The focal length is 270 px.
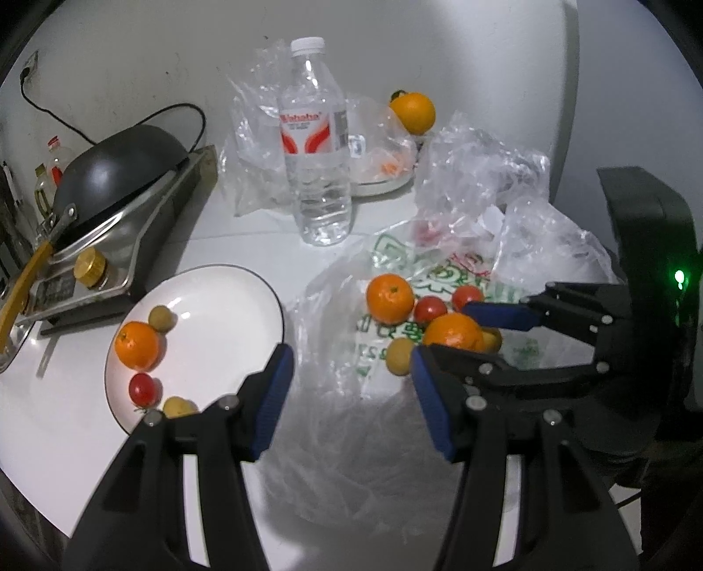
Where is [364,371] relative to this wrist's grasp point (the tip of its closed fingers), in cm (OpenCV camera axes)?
(1.2, 3.0, 6.1)

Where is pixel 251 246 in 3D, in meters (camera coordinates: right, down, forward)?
(-0.120, -0.046, 0.314)

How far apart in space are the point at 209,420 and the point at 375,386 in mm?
136

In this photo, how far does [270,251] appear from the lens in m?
0.30

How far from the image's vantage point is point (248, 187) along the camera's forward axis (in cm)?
35.2

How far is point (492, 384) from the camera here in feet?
0.35

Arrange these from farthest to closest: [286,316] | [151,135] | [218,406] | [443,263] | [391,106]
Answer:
1. [391,106]
2. [151,135]
3. [443,263]
4. [286,316]
5. [218,406]

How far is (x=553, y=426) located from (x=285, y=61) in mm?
479

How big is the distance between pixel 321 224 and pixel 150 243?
21.4 cm

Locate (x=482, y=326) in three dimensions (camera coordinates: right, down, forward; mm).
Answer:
(95, 30, 174)

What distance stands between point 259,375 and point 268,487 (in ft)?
0.34

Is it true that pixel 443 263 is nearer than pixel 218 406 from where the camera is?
No

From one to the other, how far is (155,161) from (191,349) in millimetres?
314

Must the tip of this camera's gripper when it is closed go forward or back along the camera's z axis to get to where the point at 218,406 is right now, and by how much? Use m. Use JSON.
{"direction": "back", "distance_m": 0.059}

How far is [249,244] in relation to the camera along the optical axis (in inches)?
12.51

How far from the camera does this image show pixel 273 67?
0.29 m

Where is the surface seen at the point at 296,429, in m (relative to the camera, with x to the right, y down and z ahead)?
(-0.035, 0.096, 0.158)

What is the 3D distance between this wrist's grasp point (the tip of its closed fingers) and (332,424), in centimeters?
6.6

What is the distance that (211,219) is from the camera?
377 millimetres

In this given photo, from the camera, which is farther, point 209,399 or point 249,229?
point 249,229

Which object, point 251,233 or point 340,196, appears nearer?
point 340,196

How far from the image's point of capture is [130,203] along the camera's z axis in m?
0.26

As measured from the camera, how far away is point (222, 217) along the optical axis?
0.38 m

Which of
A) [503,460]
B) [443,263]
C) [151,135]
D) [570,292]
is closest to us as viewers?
[503,460]

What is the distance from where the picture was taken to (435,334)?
169mm

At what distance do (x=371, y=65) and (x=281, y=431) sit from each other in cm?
63.0

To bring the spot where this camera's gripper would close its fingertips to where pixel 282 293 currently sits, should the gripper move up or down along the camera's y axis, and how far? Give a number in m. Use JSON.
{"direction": "up", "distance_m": 0.026}
